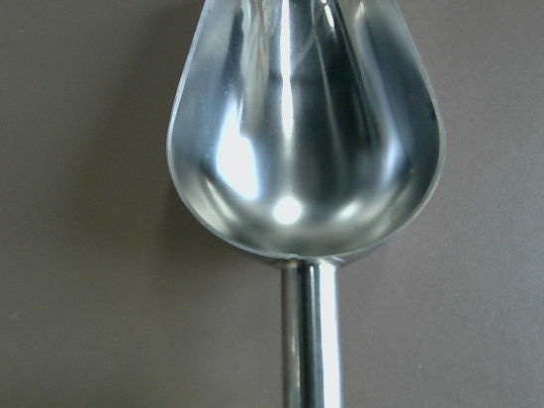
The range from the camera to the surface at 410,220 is fourteen centimetres.
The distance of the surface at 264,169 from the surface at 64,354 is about eleven centimetres.
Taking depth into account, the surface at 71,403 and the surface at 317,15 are nineteen centimetres apart.
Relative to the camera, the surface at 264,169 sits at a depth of seventeen centimetres.
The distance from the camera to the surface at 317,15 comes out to nineteen centimetres.
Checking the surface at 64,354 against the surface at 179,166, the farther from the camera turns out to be the surface at 64,354.
